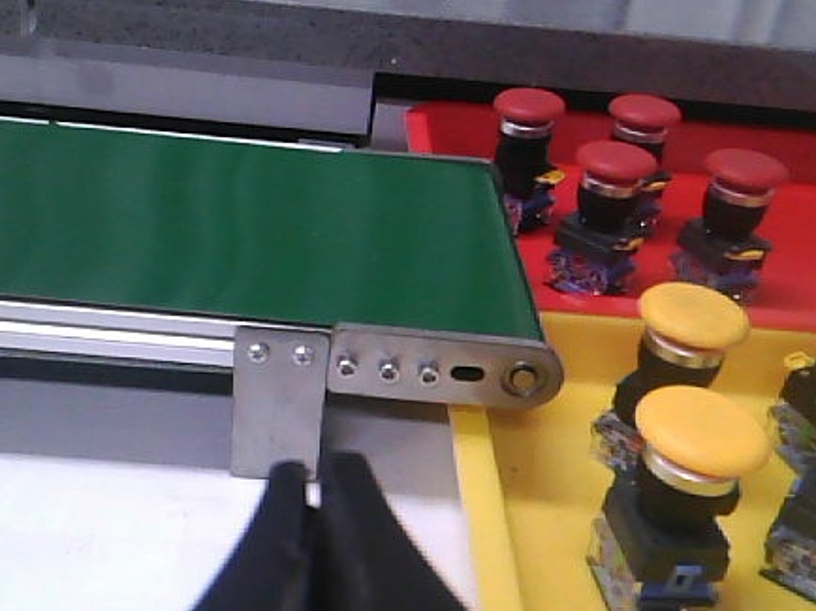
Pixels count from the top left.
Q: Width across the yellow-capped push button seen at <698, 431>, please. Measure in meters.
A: Best guess: 0.034m.
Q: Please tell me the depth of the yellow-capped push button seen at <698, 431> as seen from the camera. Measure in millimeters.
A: About 270mm.
